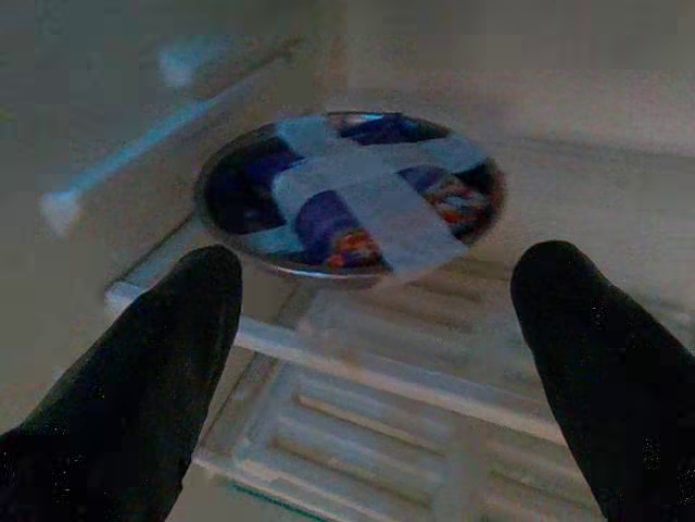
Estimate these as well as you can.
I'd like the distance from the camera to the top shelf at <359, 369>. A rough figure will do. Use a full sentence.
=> The top shelf at <359, 369> appears at a camera distance of 0.16 meters.
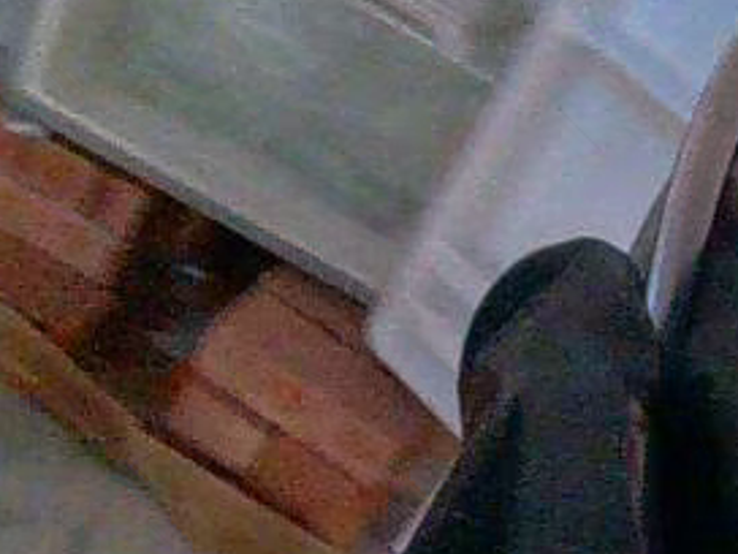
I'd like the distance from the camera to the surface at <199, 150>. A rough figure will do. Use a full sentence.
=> The surface at <199, 150> appears at a camera distance of 1.18 meters.
